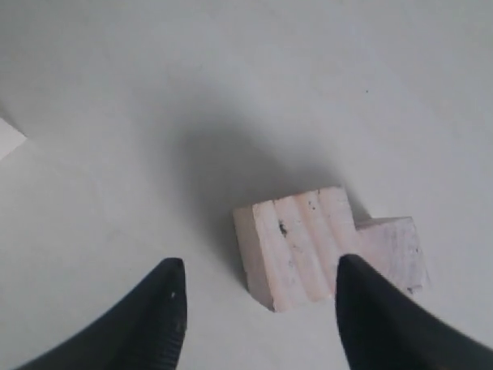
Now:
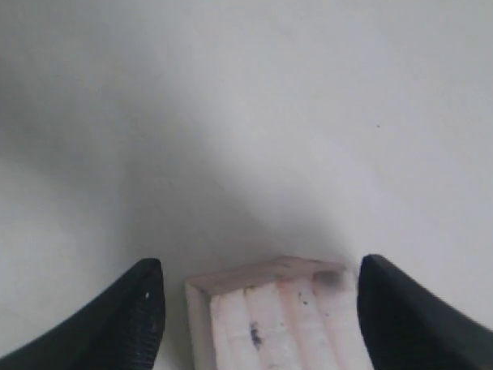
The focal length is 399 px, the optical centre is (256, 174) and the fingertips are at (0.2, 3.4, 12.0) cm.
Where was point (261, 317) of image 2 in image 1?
[285, 216]
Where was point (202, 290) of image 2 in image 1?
[245, 205]
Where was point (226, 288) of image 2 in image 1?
[261, 201]
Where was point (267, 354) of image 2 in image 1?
[291, 240]
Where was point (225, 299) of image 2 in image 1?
[261, 206]
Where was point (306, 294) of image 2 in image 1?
[314, 202]
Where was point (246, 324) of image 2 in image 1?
[276, 221]
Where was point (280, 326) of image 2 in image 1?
[298, 222]
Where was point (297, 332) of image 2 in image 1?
[310, 226]
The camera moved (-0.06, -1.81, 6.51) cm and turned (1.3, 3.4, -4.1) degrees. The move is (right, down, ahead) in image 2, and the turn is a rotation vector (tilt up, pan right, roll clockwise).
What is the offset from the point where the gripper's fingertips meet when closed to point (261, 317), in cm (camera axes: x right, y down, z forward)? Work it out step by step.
Match in image 1: (285, 216)
Lens distortion: small
Corrected for the turn = (285, 216) rotated by (-1.3, -3.4, 4.1) degrees = (258, 226)
Parallax in y = 226 - 317 = -91 px
Pixels from centre = 226 - 174 = 52 px
Depth = (focal length · move down - pixels from centre · move ahead) / parallax = (399 · (-1.81) - 52 · 6.51) / (-91) = (-722.19 - 338.52) / (-91) = -1060.71 / (-91) = 11.7 cm
Right of the camera = (x - centre x) · depth / focal length = (261 - 256) · 11.7 / 399 = 0.1 cm
Down from the camera = (y - centre y) · depth / focal length = (317 - 174) · 11.7 / 399 = 4.2 cm
From the fingertips = (right, down, depth) - fingertips = (0.1, 4.2, 11.7) - (0.2, 3.4, 12.0) = (-0.1, 0.8, -0.3) cm
Would the fingertips close on that exact spot? yes
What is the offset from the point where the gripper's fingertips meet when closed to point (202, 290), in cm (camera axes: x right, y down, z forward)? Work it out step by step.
Match in image 1: (245, 205)
Lens distortion: small
Corrected for the turn = (245, 205) rotated by (-1.3, -3.4, 4.1) degrees = (219, 213)
Parallax in y = 213 - 290 = -77 px
Pixels from centre = 213 - 174 = 39 px
Depth = (focal length · move down - pixels from centre · move ahead) / parallax = (399 · (-1.81) - 39 · 6.51) / (-77) = (-722.19 - 253.89) / (-77) = -976.08 / (-77) = 12.7 cm
Right of the camera = (x - centre x) · depth / focal length = (202 - 256) · 12.7 / 399 = -1.7 cm
Down from the camera = (y - centre y) · depth / focal length = (290 - 174) · 12.7 / 399 = 3.7 cm
From the fingertips = (right, down, depth) - fingertips = (-1.7, 3.7, 12.7) - (0.2, 3.4, 12.0) = (-1.9, 0.3, 0.7) cm
Would the fingertips close on that exact spot? maybe
